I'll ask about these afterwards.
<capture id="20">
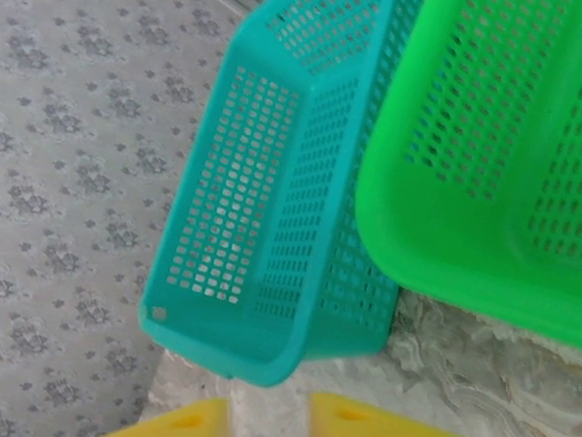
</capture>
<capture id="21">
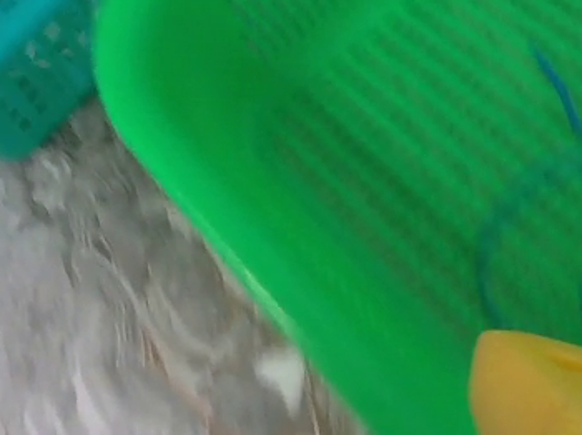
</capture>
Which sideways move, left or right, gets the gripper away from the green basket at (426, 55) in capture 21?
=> Left
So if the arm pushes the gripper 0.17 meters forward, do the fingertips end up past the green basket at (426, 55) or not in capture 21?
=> No
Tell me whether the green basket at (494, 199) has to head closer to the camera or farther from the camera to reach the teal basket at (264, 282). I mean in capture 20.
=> Farther
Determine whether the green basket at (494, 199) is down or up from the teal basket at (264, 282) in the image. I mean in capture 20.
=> Up
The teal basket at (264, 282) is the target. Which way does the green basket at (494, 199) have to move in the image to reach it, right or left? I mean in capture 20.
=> Left
